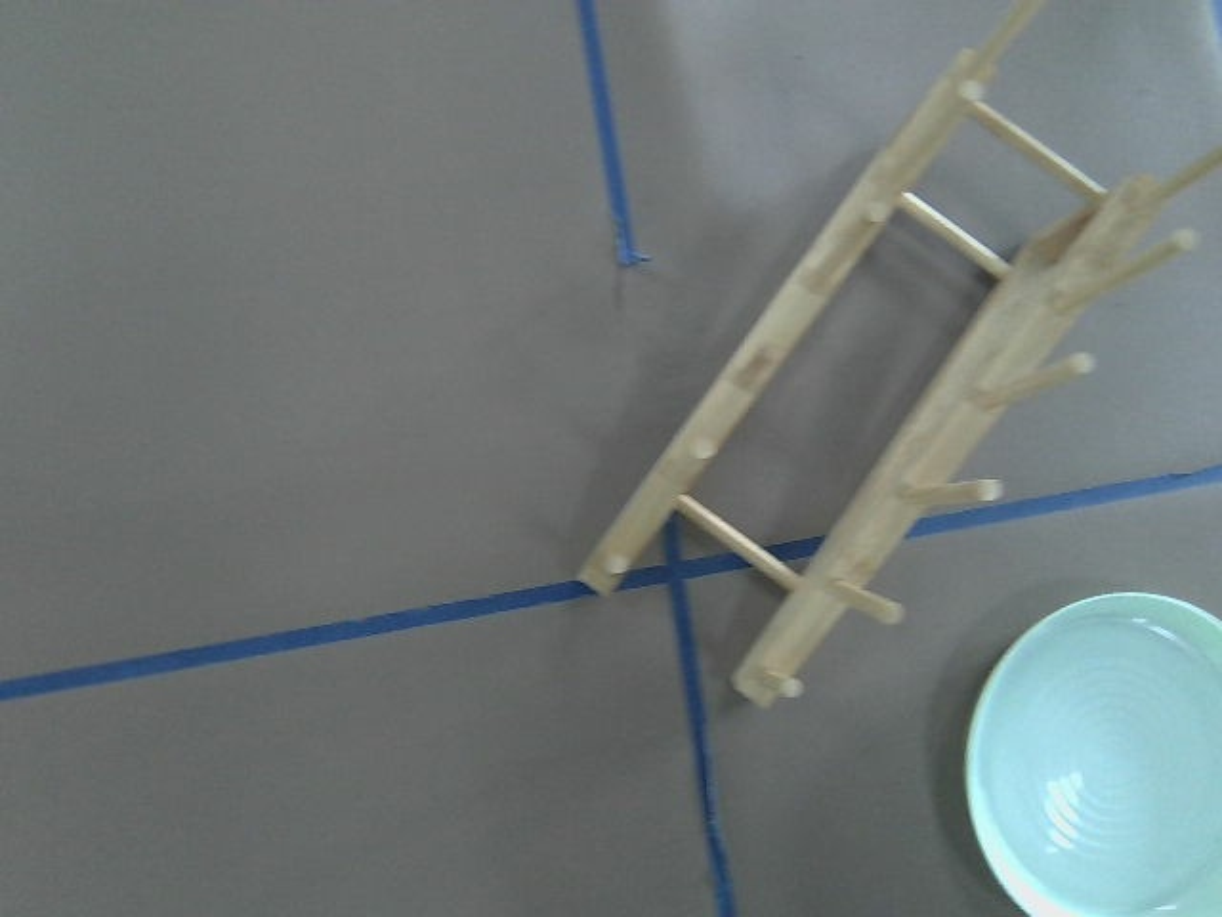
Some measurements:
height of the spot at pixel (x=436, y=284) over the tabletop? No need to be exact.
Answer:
0 centimetres.
